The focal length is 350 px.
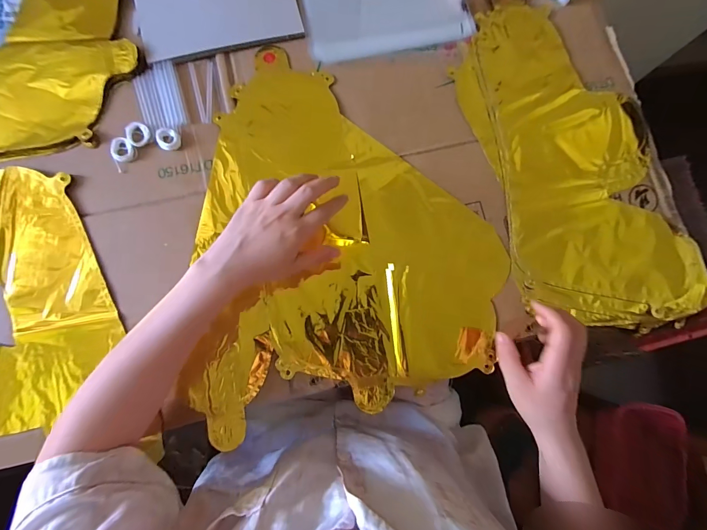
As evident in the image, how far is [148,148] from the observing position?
41.0 cm

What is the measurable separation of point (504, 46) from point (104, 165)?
1.708ft

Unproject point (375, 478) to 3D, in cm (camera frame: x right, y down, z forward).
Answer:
(2.1, 20.6, 33.4)

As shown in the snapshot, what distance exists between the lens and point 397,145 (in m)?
0.424

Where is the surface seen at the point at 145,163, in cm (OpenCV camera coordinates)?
(-24.5, -11.9, 40.8)

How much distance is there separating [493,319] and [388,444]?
18.6 centimetres

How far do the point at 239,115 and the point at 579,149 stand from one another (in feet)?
1.428

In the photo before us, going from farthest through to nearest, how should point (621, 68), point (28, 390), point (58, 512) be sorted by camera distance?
point (621, 68) → point (28, 390) → point (58, 512)

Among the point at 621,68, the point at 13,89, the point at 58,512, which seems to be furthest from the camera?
the point at 621,68

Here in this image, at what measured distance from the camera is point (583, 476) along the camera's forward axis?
1.066 feet

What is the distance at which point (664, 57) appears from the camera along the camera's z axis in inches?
42.88

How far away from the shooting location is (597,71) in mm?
462

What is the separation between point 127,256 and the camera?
1.284 feet

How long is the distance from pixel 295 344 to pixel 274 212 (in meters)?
0.160

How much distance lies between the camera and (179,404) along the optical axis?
1.285 feet

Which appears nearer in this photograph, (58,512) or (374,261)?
(58,512)

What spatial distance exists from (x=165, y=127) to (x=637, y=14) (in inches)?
59.89

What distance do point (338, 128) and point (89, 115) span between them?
0.968 feet

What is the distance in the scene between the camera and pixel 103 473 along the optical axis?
0.276 meters

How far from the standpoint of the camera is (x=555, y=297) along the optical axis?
41.7cm

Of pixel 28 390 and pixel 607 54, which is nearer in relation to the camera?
pixel 28 390

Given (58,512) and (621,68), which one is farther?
(621,68)

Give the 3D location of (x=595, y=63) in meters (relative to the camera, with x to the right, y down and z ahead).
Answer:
(0.326, -0.271, 0.466)
